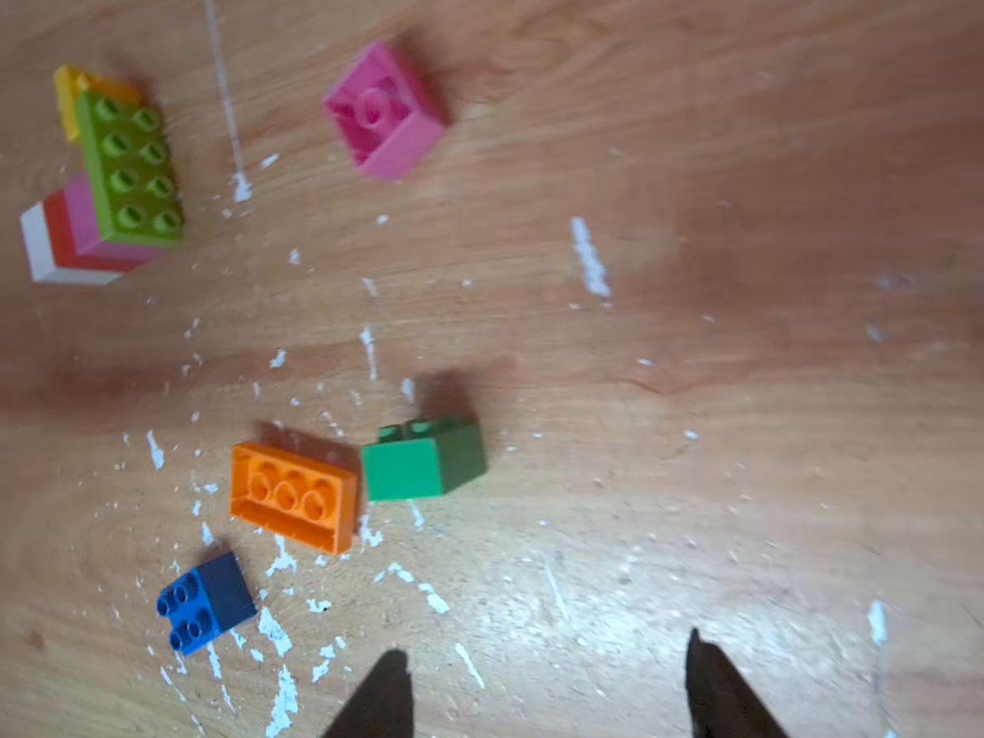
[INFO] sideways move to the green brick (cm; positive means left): 4
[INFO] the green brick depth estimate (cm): 19
